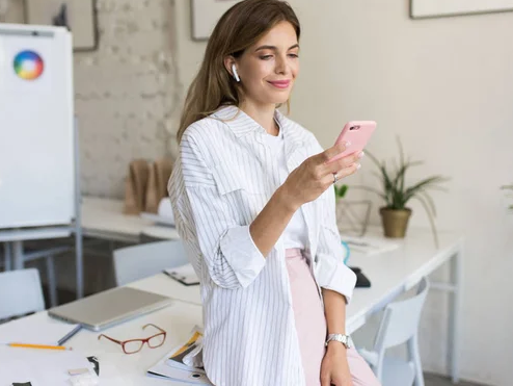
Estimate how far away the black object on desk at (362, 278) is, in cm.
183.6
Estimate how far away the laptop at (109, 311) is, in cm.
165.0
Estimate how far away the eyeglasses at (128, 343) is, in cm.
145.2
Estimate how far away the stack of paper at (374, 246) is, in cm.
237.3
